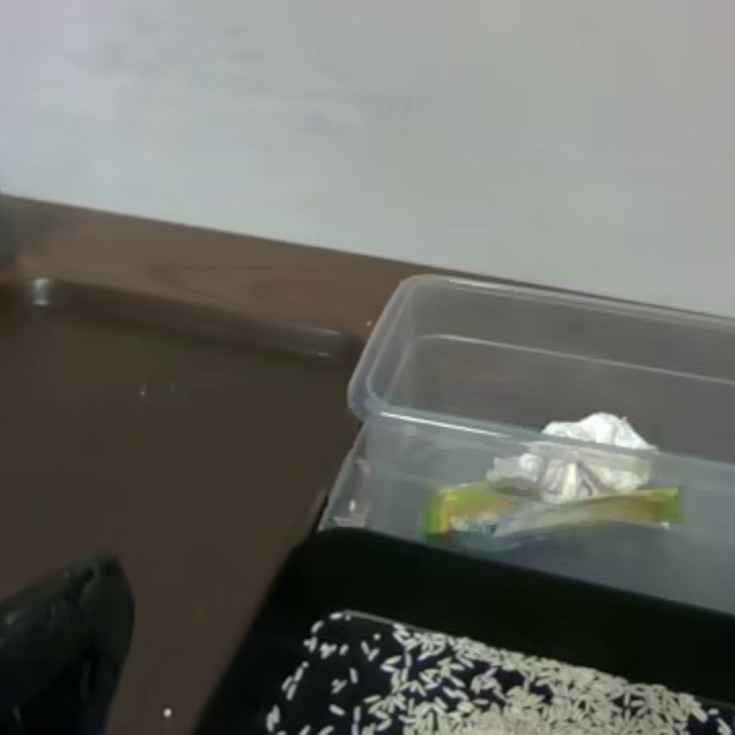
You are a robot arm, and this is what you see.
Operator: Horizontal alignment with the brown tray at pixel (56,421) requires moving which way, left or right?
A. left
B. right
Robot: A.
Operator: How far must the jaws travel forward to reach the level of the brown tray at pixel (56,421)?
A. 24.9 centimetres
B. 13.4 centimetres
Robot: A.
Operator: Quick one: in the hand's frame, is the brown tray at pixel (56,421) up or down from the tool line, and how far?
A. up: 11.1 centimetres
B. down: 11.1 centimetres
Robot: B.
